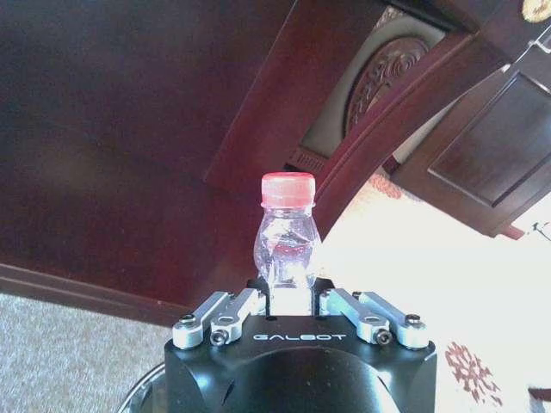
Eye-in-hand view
camera-to-point 442,83 distance:
424 millimeters
camera depth of point 455,20:
369 millimeters
point 465,71 z distance from camera:
407 millimeters
depth at point 485,49:
383 millimeters
point 442,83 to point 455,20 straight line:
75 millimeters
